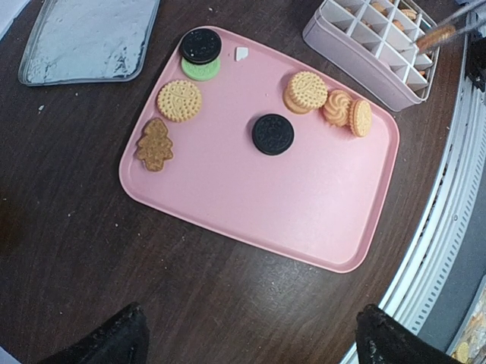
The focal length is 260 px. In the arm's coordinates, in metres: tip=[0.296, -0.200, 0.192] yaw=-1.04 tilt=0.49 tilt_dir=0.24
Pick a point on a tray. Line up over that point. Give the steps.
Tray: at (306, 204)
Where the gripper would land: (226, 245)
Offset right in the image ≈ 0.092 m
Offset up in the image ≈ 0.046 m
Image right, in the arm's axes = (cos(yaw), sin(yaw)) = (cos(-1.04), sin(-1.04)) = (0.506, -0.862)
Image up, in the arm's axes = (-sin(yaw), cos(yaw)) = (0.862, 0.506)
Move = offset right × image right + offset up × image up = 0.092 × (0.506, -0.862) + 0.046 × (0.862, 0.506) = (0.086, -0.056) m
Goal = tip + move = (0.296, -0.200) + (0.086, -0.056) = (0.382, -0.256) m
Distance to move = √(0.086² + (-0.056)²) = 0.103 m
Already lined up (within 0.02 m)? 0.103 ≥ 0.02, so no
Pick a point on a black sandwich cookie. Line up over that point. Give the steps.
Black sandwich cookie: at (272, 133)
Where the gripper would land: (226, 245)
Offset right in the image ≈ 0.048 m
Offset up in the image ≈ 0.123 m
Image right, in the arm's axes = (cos(yaw), sin(yaw)) = (cos(-1.04), sin(-1.04)) = (0.506, -0.862)
Image up, in the arm's axes = (-sin(yaw), cos(yaw)) = (0.862, 0.506)
Move = offset right × image right + offset up × image up = 0.048 × (0.506, -0.862) + 0.123 × (0.862, 0.506) = (0.130, 0.021) m
Goal = tip + move = (0.296, -0.200) + (0.130, 0.021) = (0.426, -0.179) m
Distance to move = √(0.130² + 0.021²) = 0.132 m
Already lined up (within 0.02 m)? 0.132 ≥ 0.02, so no
